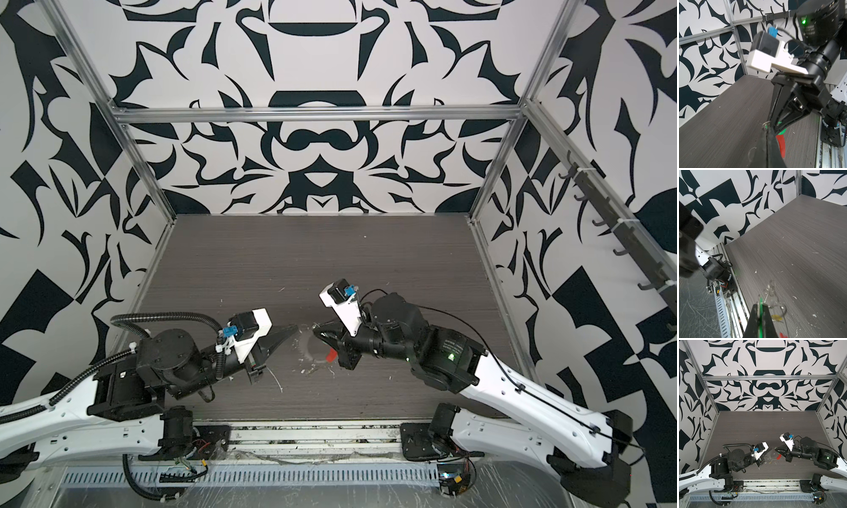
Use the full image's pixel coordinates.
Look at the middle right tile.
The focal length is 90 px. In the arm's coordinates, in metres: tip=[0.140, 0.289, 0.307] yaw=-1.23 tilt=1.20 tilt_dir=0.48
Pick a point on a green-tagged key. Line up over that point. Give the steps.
Green-tagged key: at (760, 305)
Going straight down, the gripper lands at: (758, 308)
Gap right in the picture ≈ 0.004 m
Gap up in the picture ≈ 0.002 m
Picture right, in the arm's axes = (cos(yaw), sin(yaw)) = (cos(-1.23), sin(-1.23)) = (0.334, -0.942)
Picture up, in the arm's axes = (-sin(yaw), cos(yaw)) = (0.942, 0.334)
Move = gap right × picture right + gap up × picture up = 0.004 × (0.334, -0.942) + 0.002 × (0.942, 0.334) = (0.003, -0.003) m
New position = tip + move = (0.140, 0.289) + (0.003, -0.003) = (0.143, 0.286) m
Length of the move = √(0.003² + (-0.003)²) = 0.004 m
Lined up to begin with (within 0.02 m)? 0.004 < 0.02, so yes
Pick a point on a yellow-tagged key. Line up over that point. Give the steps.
Yellow-tagged key: at (776, 317)
Going straight down, the gripper lands at: (758, 308)
Gap right in the picture ≈ -0.036 m (measured parallel to the ground, though from here the point appears right of the landing spot)
Gap up in the picture ≈ 0.037 m (measured parallel to the ground, though from here the point appears below the landing spot)
Picture right, in the arm's axes = (cos(yaw), sin(yaw)) = (cos(-1.23), sin(-1.23)) = (0.334, -0.942)
Picture up, in the arm's axes = (-sin(yaw), cos(yaw)) = (0.942, 0.334)
Move = gap right × picture right + gap up × picture up = -0.036 × (0.334, -0.942) + 0.037 × (0.942, 0.334) = (0.023, 0.046) m
New position = tip + move = (0.140, 0.289) + (0.023, 0.046) = (0.163, 0.335) m
Length of the move = √(0.023² + 0.046²) = 0.051 m
Lined up to begin with (within 0.02 m)? 0.051 ≥ 0.02, so no
